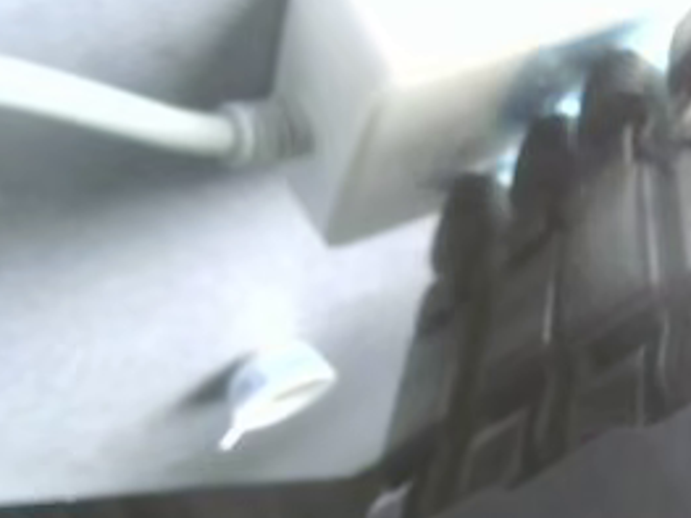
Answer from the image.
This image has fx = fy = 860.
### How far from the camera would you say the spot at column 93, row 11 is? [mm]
151 millimeters

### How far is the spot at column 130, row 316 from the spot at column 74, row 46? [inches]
4.7 inches

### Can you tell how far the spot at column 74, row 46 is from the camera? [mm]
155 millimeters

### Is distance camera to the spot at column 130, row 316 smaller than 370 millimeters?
yes

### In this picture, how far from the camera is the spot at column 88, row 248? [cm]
21.5 centimeters

